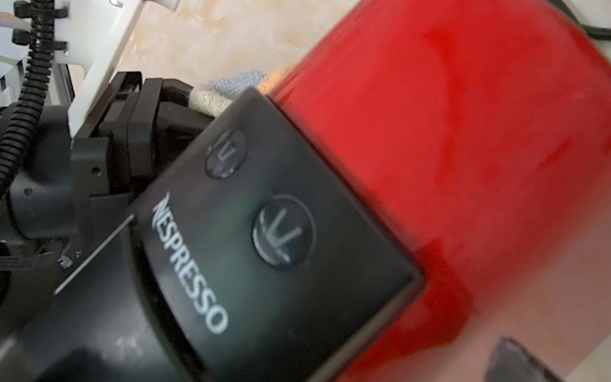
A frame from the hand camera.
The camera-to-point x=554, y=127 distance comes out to 95 mm.
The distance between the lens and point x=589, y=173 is 99 mm.
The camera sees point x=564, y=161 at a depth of 96 mm.
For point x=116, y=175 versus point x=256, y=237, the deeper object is point x=116, y=175.
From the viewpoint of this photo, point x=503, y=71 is 94 mm away.
